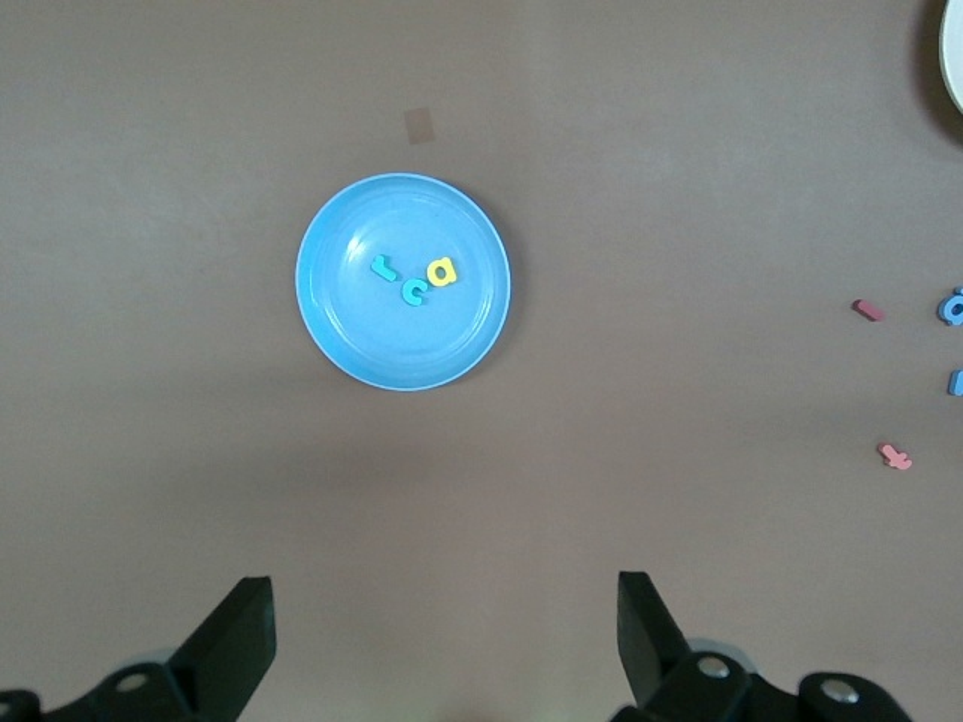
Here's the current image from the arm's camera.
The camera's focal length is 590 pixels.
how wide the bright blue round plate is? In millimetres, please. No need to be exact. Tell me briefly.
Roughly 197 mm.
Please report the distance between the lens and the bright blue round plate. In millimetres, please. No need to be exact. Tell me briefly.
Looks like 550 mm.
